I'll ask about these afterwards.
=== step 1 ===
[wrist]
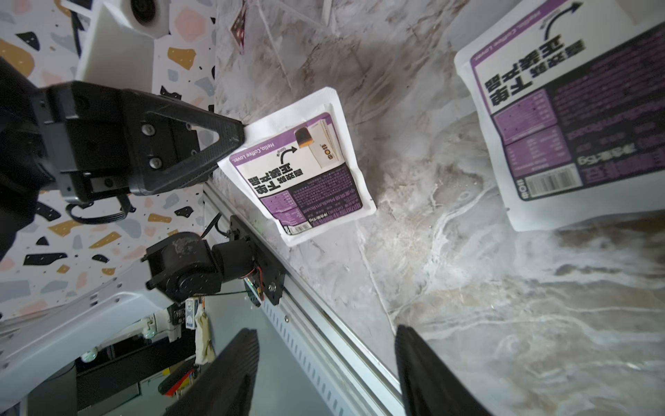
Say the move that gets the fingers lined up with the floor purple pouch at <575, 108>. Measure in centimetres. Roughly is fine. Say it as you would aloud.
right: thirteen centimetres and up: eight centimetres

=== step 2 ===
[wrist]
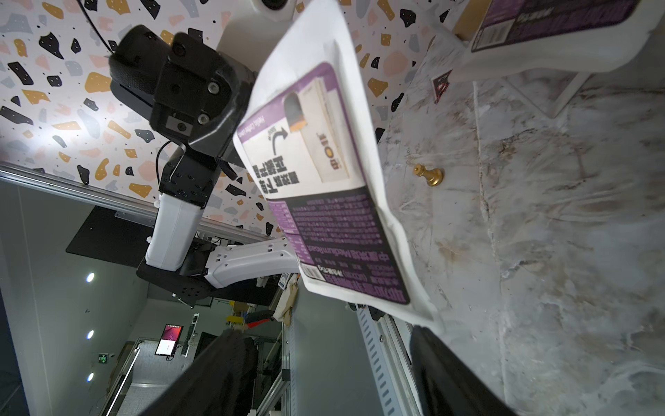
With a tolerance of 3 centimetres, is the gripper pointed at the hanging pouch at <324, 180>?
no

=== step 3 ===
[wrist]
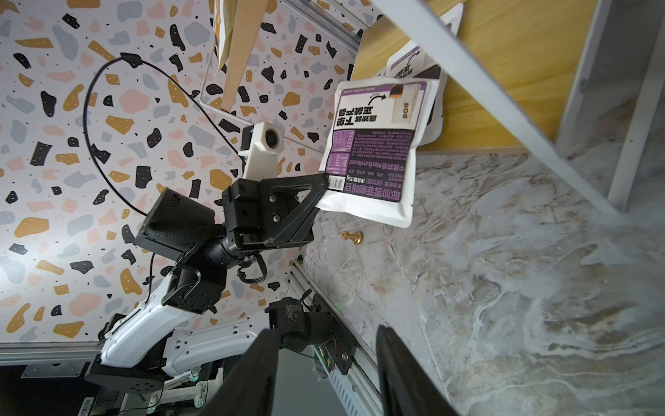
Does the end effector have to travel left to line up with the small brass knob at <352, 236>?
no

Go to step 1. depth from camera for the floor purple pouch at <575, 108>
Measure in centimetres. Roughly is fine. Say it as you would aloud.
twelve centimetres

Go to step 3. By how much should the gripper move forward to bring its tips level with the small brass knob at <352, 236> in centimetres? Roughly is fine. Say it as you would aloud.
thirty-seven centimetres

